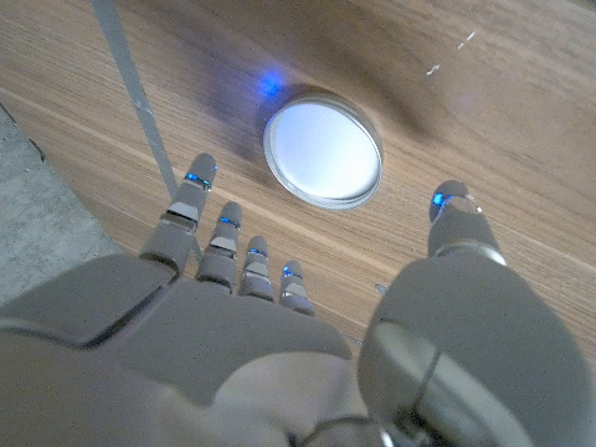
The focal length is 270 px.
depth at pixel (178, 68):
7.5 in
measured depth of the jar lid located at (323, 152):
7.2 in
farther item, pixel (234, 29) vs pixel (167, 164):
Pixel (167, 164)
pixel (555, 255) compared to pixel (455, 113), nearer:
Pixel (455, 113)
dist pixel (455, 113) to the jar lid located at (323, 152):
3.1 in
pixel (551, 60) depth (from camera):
4.3 in
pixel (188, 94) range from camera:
8.1 in
